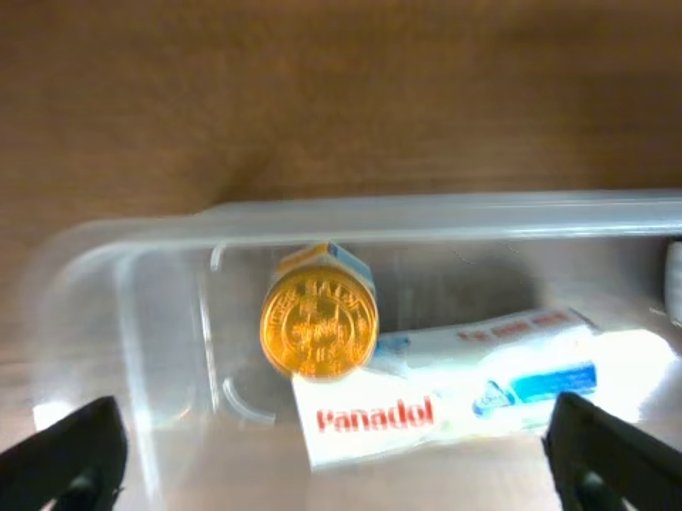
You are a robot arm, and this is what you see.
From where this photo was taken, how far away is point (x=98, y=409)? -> 3.4 inches
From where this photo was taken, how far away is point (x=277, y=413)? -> 9.1 inches
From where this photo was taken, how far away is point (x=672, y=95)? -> 7.6 inches
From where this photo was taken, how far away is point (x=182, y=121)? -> 7.7 inches
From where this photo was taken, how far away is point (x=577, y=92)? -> 7.6 inches
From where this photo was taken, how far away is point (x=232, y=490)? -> 9.5 inches
